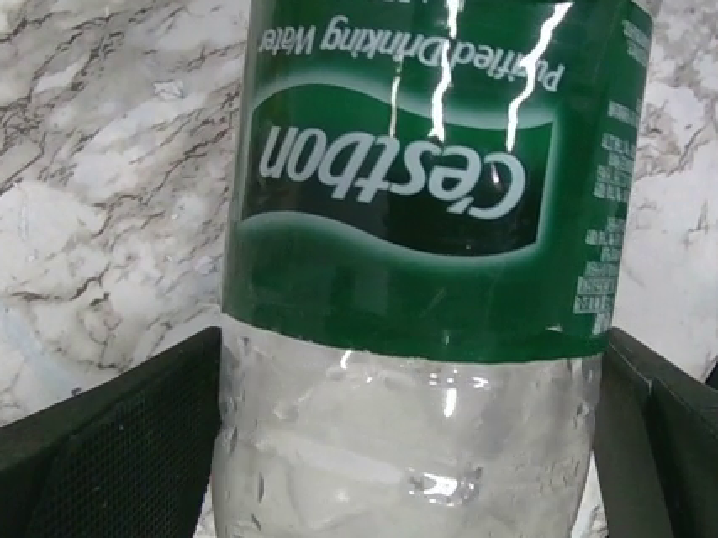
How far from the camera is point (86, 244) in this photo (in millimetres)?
264

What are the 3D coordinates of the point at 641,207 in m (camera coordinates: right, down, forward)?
(0.154, -0.033, 0.382)

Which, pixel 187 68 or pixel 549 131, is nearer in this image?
pixel 549 131

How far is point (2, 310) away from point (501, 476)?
19.7 centimetres

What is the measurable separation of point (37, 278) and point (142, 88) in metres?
0.08

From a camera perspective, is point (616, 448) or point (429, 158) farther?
point (616, 448)

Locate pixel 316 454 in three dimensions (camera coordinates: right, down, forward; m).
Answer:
(-0.006, 0.027, 0.109)

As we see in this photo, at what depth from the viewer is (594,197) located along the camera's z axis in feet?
0.34

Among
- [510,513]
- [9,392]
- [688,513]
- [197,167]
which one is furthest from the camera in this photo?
[197,167]

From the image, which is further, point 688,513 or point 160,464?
point 160,464

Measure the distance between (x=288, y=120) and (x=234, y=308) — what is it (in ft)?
0.10

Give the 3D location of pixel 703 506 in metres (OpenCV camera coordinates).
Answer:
(0.040, 0.028, 0.082)

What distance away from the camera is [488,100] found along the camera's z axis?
95 mm

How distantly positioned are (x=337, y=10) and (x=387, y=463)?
0.06 m

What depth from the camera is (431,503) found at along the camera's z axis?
10.8 cm

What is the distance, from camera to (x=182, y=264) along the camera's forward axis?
0.28 meters

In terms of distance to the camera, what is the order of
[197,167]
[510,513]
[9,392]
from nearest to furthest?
[510,513] < [9,392] < [197,167]

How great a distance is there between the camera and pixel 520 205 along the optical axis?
3.88 inches

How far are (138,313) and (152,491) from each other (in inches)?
6.42

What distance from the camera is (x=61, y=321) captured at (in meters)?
0.26

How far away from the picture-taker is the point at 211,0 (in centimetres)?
29.7

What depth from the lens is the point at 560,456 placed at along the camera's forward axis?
114 mm

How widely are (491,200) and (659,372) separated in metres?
0.04
